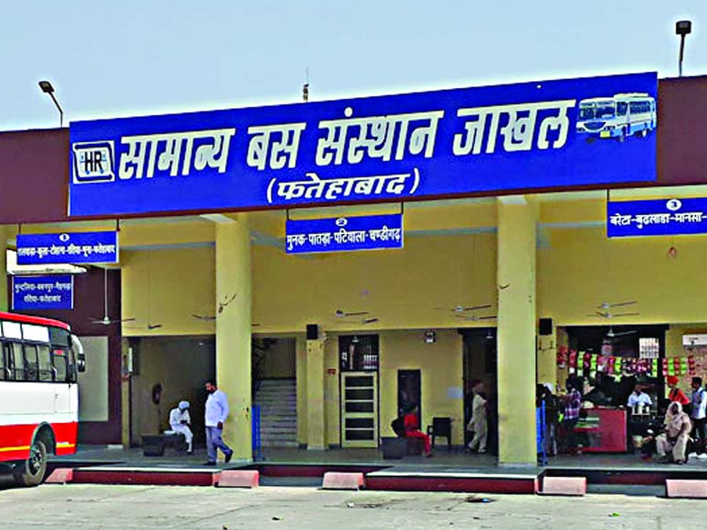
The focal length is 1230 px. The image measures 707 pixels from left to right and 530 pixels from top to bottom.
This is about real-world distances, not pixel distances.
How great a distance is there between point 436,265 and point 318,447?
5200 mm

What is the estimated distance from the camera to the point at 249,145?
22562 mm

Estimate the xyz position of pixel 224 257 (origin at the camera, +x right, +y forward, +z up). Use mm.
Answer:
(-2499, 23841, 140)

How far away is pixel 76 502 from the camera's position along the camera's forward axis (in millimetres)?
19419

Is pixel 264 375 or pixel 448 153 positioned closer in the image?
pixel 448 153

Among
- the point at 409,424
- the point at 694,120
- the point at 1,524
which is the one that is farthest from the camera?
the point at 409,424

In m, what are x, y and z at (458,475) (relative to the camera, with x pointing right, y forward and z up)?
(1.75, 20.52, -3.51)

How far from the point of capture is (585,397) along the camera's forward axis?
2751 cm

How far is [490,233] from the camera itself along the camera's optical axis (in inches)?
1054

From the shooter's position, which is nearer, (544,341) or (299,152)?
(299,152)

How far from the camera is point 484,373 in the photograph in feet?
95.5

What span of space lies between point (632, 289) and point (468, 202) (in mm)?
5119

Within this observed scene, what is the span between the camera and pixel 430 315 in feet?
90.2

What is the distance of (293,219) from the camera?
79.1 ft

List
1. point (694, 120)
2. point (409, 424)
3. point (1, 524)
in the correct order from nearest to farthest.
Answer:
point (1, 524)
point (694, 120)
point (409, 424)

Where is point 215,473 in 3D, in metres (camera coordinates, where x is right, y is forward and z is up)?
(-2.45, 21.90, -3.70)

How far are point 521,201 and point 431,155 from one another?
185 centimetres

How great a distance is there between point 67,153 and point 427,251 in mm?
8216

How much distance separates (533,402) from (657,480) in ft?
8.19

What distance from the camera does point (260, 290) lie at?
28690 mm

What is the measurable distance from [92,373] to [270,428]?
478 cm

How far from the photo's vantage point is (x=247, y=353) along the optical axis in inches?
932
